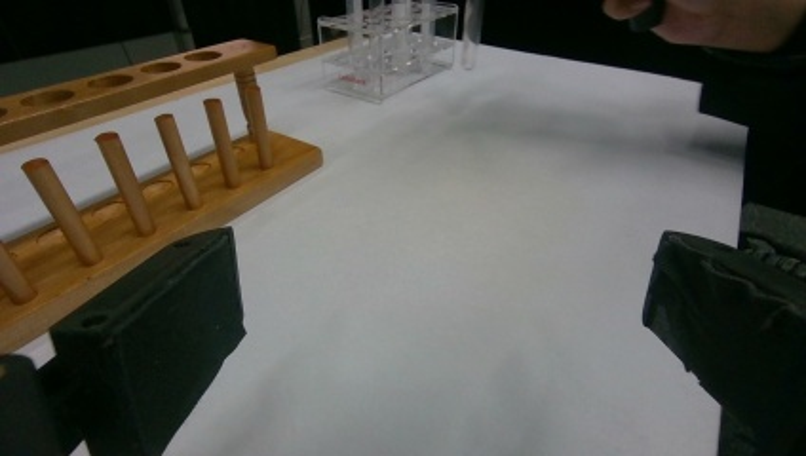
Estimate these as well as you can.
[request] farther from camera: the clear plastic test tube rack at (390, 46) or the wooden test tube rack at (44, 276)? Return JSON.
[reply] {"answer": "clear plastic test tube rack"}
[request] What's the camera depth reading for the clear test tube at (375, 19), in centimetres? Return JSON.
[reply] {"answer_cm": 44.0}
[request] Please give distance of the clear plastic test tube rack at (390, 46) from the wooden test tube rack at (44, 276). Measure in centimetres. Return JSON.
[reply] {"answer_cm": 36.6}
